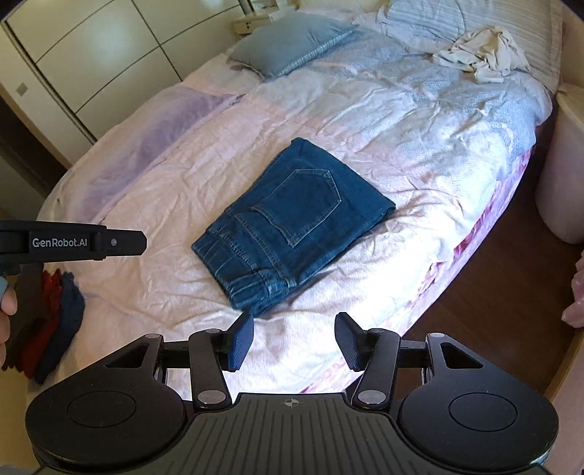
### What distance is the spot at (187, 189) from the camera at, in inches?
26.4 inches

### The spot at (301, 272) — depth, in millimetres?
410 millimetres

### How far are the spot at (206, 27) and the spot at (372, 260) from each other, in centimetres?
209.9 centimetres

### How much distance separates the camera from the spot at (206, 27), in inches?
56.3 inches

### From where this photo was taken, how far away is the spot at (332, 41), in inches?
29.6 inches

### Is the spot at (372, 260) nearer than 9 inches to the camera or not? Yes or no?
no

